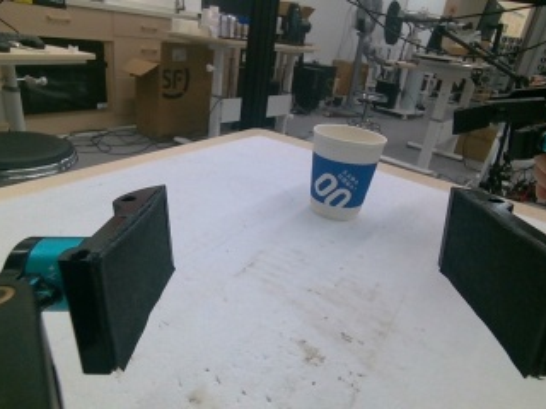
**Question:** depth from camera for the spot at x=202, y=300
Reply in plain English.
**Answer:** 26.6 cm or so.

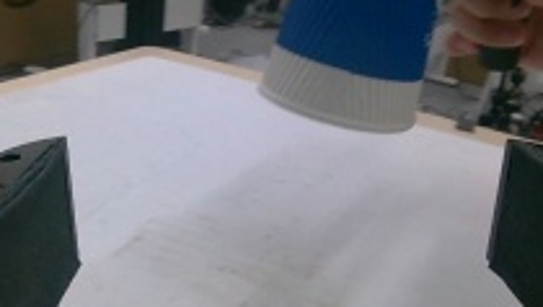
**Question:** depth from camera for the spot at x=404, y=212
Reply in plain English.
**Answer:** 40.7 cm or so.

